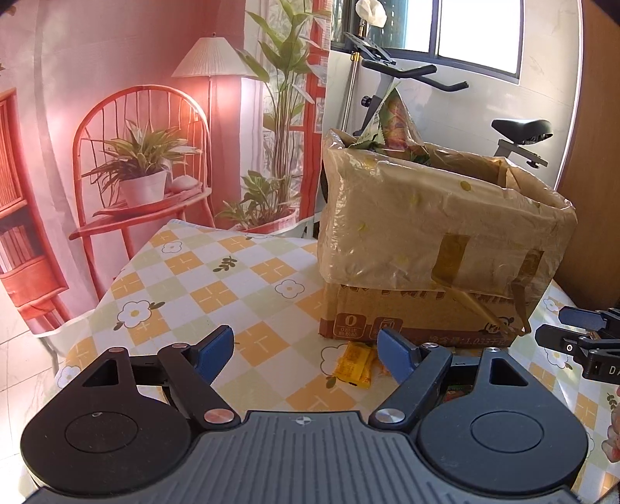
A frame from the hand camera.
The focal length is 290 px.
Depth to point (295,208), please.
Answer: Point (295,208) sits about 117.9 cm away.
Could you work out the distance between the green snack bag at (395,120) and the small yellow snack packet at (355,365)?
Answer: I'd say 27.4 cm.
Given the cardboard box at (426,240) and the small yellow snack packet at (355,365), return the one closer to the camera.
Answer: The cardboard box is the nearer one.
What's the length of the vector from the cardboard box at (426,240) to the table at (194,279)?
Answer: Best guess: 34.7 cm.
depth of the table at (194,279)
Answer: That's 43.9 cm.
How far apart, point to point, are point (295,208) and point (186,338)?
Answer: 90.1 cm or so.
